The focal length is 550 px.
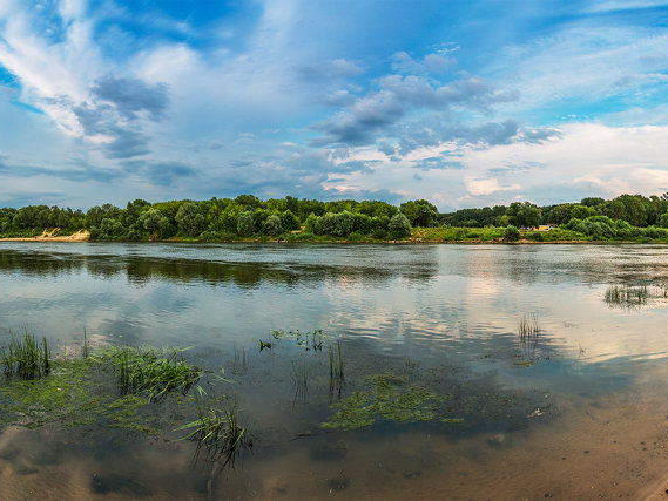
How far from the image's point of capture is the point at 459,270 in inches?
1753

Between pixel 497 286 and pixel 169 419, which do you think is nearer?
pixel 169 419

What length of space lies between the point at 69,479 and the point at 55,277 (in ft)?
114

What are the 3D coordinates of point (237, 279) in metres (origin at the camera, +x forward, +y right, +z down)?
(36.01, -6.32, 1.94)

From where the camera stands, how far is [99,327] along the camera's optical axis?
62.4ft

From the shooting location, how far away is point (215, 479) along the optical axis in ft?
25.0

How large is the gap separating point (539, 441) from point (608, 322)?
12.6 metres

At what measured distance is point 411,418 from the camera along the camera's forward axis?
993 centimetres

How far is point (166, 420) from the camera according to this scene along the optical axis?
973 cm

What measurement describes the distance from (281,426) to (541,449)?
429cm

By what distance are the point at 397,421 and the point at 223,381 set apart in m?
4.38

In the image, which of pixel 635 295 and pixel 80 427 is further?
pixel 635 295

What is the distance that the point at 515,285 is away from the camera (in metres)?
32.3

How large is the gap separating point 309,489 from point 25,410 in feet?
20.3

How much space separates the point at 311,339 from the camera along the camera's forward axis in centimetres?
1669

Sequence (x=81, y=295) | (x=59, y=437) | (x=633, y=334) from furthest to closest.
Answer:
1. (x=81, y=295)
2. (x=633, y=334)
3. (x=59, y=437)

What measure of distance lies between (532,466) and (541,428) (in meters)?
1.55

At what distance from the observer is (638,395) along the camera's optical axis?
11088mm

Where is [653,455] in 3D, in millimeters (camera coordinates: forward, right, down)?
(8174, 4804, 3090)

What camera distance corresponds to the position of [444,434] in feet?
30.1

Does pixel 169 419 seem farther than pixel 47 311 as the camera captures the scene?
No

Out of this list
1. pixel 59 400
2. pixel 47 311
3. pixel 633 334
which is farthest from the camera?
pixel 47 311

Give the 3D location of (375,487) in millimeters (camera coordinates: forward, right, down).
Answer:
(7469, 567, 3249)
